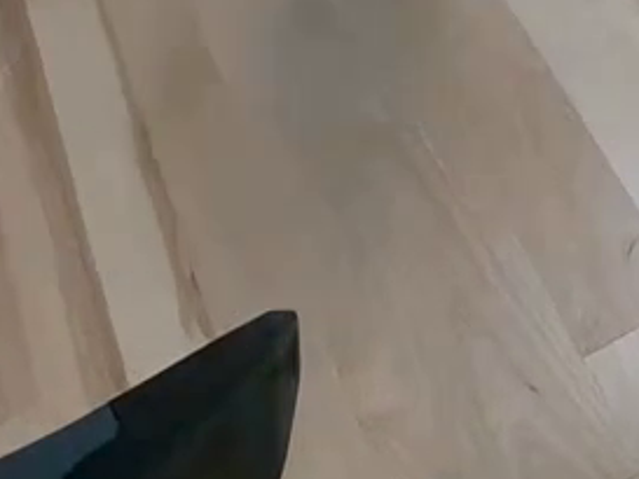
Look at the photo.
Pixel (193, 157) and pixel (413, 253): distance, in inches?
They're about 5.0 inches apart.
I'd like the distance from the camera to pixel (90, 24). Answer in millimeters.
Pixel (90, 24) sits about 439 millimeters away.
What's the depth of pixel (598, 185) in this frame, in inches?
Estimated at 11.6 inches.
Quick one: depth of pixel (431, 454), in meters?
Around 0.296 meters.
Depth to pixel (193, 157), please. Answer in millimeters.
Its depth is about 384 millimeters.
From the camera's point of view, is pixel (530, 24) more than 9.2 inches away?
Yes.
